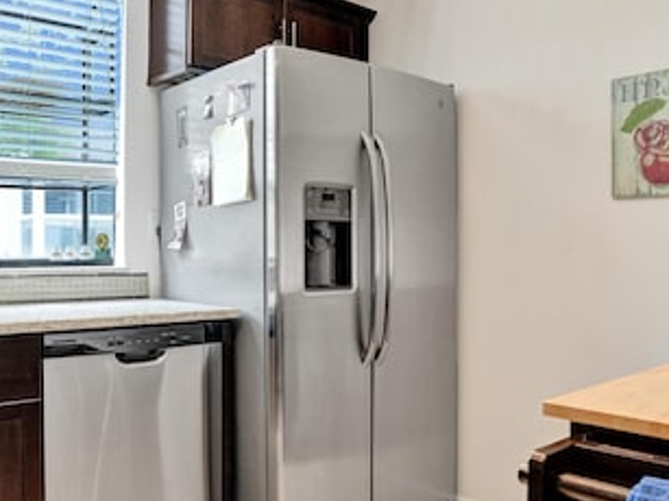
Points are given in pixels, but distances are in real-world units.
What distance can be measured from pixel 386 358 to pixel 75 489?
1.24 m

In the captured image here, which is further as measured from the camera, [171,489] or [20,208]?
[20,208]

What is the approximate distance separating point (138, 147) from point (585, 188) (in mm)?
1876

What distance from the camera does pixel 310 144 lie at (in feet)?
8.31

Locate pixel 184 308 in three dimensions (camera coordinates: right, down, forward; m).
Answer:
(-0.56, 0.21, 2.54)

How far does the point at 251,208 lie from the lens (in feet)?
8.29

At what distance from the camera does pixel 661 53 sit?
2518 millimetres

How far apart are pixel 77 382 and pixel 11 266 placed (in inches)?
33.5

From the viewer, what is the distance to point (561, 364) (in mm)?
2795

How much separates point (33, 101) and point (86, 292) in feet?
2.67

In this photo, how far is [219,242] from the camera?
2.70 metres

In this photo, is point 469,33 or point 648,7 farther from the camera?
point 469,33

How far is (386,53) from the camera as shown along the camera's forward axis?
350 cm

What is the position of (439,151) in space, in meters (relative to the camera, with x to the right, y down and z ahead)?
(0.45, -0.43, 3.03)

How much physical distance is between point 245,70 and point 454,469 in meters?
1.93

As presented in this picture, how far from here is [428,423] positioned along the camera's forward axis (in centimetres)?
297

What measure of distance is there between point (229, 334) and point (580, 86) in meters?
1.66

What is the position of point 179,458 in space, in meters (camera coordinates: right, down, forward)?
(-0.55, 0.73, 2.42)

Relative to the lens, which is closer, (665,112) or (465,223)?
(665,112)

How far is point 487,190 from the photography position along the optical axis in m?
3.03

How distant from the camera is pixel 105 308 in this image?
2545 millimetres
